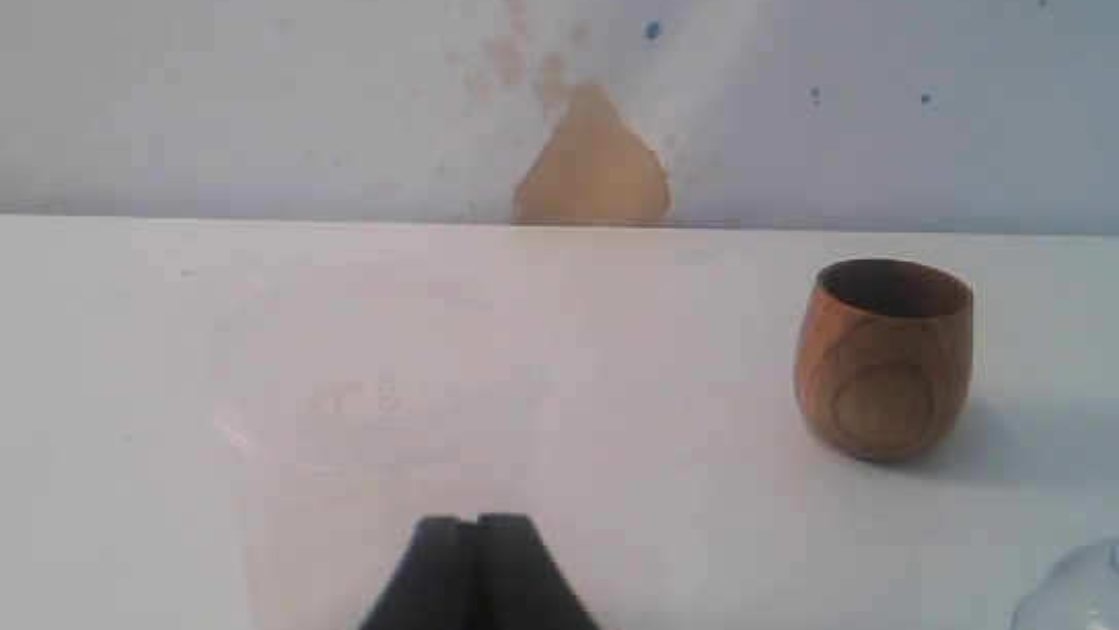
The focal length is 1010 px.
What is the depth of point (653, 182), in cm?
78.0
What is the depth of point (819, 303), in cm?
46.6
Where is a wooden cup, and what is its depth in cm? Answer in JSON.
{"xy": [887, 359], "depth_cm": 43.8}
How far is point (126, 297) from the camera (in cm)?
64.8
